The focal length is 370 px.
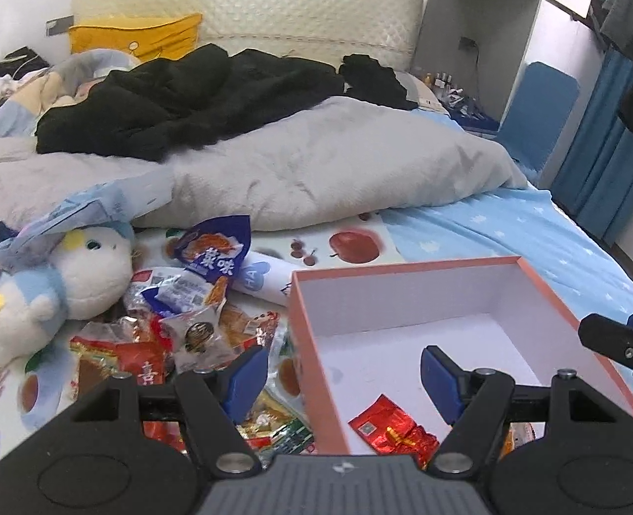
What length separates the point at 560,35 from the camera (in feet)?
4.620

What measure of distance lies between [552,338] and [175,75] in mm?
887

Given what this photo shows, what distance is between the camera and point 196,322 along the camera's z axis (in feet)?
1.414

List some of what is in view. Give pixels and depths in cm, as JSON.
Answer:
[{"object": "blue packet", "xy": [218, 253], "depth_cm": 46.6}, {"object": "pink-rimmed box", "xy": [319, 392], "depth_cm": 31.5}, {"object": "red foil snack", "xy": [387, 426], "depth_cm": 36.9}, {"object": "bed", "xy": [493, 223], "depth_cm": 76.5}, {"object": "grey duvet", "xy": [326, 174], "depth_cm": 65.8}, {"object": "plush toy", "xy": [69, 283], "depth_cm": 38.1}]

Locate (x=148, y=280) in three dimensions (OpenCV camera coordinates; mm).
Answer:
(-233, 30, 478)

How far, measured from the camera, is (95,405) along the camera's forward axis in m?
0.077

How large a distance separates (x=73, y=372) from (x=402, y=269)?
1.415 feet

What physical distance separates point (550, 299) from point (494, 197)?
0.499m

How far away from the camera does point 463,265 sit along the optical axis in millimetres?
461

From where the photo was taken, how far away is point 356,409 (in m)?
0.398

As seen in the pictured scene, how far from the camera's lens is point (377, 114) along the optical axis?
2.923ft

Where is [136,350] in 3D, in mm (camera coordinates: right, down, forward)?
(-199, 99, 363)

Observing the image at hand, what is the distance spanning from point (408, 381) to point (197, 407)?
0.401 meters

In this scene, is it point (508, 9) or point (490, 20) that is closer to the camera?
point (508, 9)

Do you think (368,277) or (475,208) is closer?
(368,277)

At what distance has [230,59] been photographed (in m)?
0.805

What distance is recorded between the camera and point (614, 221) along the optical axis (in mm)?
1771

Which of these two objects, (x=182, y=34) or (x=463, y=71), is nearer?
(x=182, y=34)
